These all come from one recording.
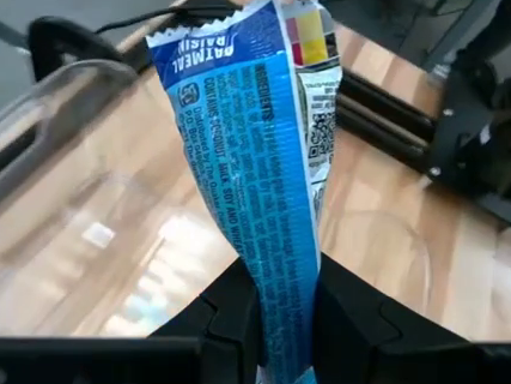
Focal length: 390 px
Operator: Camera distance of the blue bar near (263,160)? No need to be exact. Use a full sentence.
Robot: The distance from the camera to the blue bar near (263,160) is 76 mm.
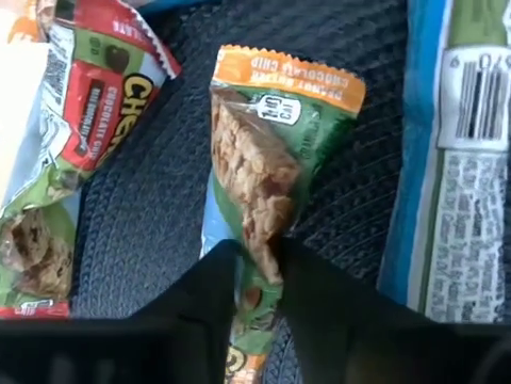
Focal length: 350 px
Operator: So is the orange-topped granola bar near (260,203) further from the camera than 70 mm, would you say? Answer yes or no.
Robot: yes
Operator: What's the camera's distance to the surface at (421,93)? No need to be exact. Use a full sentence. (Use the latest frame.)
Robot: The surface at (421,93) appears at a camera distance of 85 mm.
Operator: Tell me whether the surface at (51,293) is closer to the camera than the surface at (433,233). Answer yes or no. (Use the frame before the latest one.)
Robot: yes
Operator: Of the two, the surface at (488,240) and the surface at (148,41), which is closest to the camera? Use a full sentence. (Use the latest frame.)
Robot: Checking the surface at (488,240) against the surface at (148,41), the one with less depth is the surface at (488,240).
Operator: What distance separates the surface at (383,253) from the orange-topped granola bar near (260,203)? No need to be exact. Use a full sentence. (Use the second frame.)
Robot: Taking depth into account, the surface at (383,253) and the orange-topped granola bar near (260,203) are 44 mm apart.
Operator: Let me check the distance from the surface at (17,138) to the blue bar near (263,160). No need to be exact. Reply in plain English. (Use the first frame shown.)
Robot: Straight-line distance, the surface at (17,138) to the blue bar near (263,160): 300 mm.
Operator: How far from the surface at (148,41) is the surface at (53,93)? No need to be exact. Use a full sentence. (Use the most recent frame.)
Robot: Going straight from the surface at (53,93) to the surface at (148,41) covers 34 mm.
